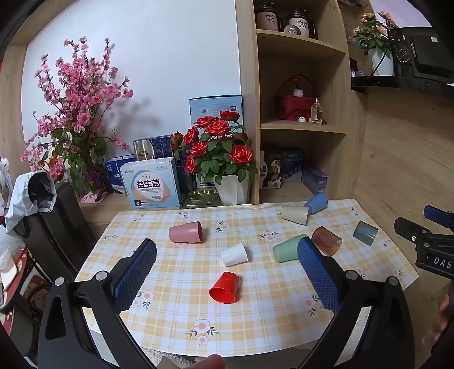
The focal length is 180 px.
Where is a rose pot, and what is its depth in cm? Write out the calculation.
Position in the image: (231, 189)
Edge pixels: (217, 191), (249, 188)
Apparent span = √((249 − 217)² + (191 − 188)²) = 32 px
Actual span ≈ 13.8 cm
Distance = focal length × actual span / apparent span = 180 × 13.8 / 32 = 77.6 cm
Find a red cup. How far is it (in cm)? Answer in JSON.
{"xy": [224, 287], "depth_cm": 35.3}
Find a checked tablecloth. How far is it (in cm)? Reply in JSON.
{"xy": [176, 317], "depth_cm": 32.6}
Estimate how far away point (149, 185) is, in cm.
77.8
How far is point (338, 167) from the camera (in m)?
0.713
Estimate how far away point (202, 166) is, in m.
0.597
